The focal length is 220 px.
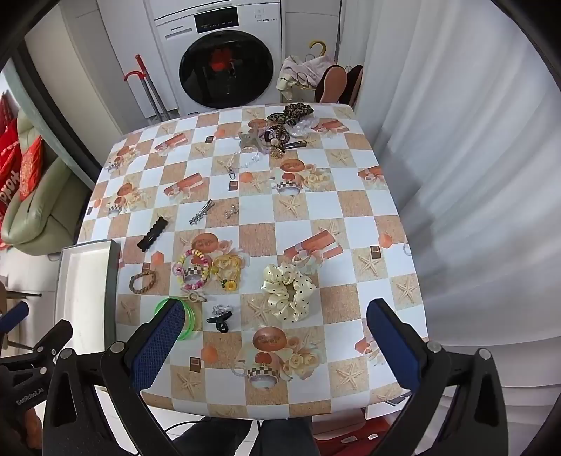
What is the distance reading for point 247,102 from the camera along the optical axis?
101.5cm

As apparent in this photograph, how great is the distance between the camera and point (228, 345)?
12.39 inches

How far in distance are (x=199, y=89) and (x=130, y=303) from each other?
1089mm

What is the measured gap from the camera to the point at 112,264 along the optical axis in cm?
34.9

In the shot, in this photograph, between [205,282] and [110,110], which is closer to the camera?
[205,282]

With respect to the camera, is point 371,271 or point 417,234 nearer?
point 371,271

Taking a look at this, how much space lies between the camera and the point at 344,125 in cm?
51.0

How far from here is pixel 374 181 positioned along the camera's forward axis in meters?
0.434

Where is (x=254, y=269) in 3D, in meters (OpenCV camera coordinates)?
(-0.036, 0.052, 0.365)

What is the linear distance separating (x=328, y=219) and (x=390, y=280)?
0.164 metres

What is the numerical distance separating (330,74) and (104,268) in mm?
951

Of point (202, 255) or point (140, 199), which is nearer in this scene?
point (202, 255)

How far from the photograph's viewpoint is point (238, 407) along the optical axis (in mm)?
266

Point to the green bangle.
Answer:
(189, 316)

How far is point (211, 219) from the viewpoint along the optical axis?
40.7 cm

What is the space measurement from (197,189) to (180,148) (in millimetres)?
165

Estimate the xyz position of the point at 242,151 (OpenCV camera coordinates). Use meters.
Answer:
(-0.076, -0.208, 0.475)

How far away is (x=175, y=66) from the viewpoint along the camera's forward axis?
74.2cm
